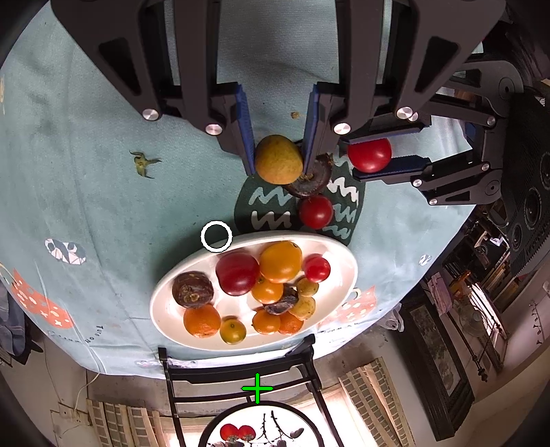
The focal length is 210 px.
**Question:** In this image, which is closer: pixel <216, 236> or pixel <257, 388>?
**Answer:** pixel <216, 236>

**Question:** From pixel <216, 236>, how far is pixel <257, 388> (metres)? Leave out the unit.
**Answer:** 1.056

